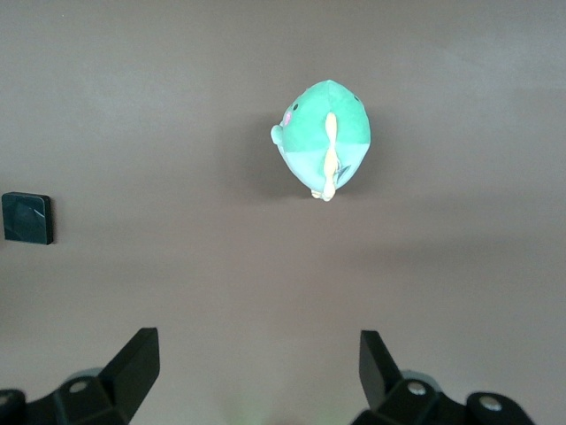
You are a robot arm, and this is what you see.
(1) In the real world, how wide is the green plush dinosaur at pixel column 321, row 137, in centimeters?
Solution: 11.1
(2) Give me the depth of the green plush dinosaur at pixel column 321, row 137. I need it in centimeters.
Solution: 36.8
